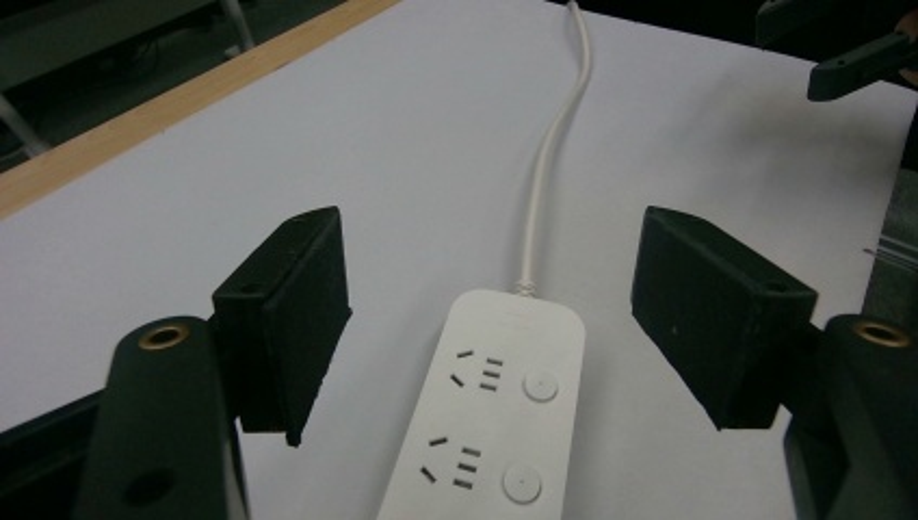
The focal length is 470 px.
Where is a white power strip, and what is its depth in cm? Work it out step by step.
Position in the image: (486, 449)
Endpoints: (419, 403), (571, 423)
Size in the image = sqrt((571 - 419)^2 + (423 - 403)^2) = 153 px
True size: about 6.6 cm
Distance = focal length * true size / size in the image = 470 * 6.6 / 153 = 20.3 cm
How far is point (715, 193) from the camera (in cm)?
32.5
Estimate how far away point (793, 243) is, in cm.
29.4
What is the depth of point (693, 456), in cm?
21.6
